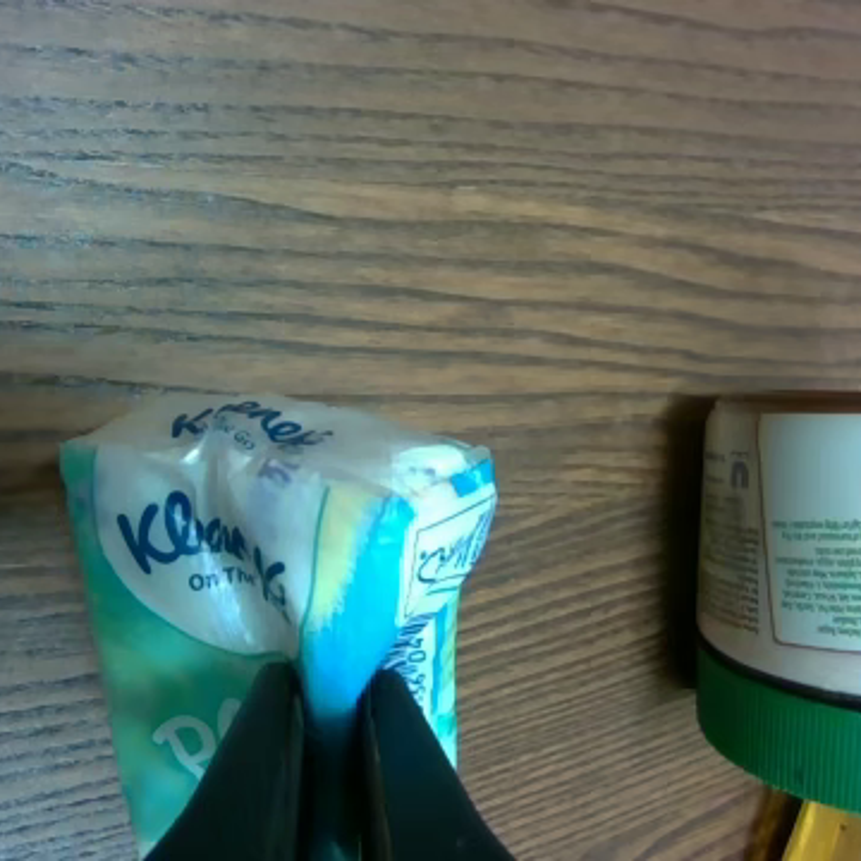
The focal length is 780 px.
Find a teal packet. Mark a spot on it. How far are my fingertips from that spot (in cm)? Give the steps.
Where the fingertips would meet: pixel (353, 711), depth ~ 9.5 cm
Teal packet: pixel (278, 517), depth ~ 9.0 cm
Ahead = object depth - fingertip depth = 9.0 - 9.5 = -0.5 cm
Right of the fingertips ~ -0.9 cm
Down from the fingertips ~ -2.4 cm
Distance = sqrt(ahead**2 + right**2 + down**2) = sqrt((-0.5)**2 + (-0.9)**2 + (-2.4)**2) = 2.6 cm
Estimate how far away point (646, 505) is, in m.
0.197
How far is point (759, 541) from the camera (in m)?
0.167
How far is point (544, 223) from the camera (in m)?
0.177
